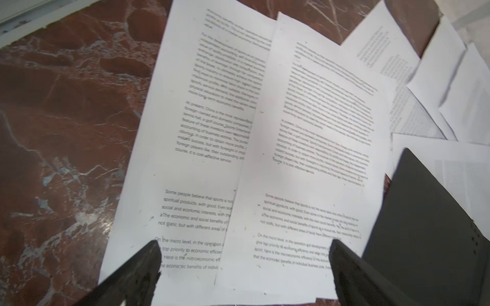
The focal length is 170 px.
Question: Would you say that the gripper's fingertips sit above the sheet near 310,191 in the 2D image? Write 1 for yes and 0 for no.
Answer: 0.

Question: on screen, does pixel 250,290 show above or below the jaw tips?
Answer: Pixel 250,290 appears below the jaw tips in the frame.

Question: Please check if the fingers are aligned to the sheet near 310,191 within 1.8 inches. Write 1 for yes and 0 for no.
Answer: 0

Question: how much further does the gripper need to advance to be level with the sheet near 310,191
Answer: Roughly 9.9 centimetres ahead of the tips.

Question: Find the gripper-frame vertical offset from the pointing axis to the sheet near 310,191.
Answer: It's 4.2 centimetres down in the gripper's frame.

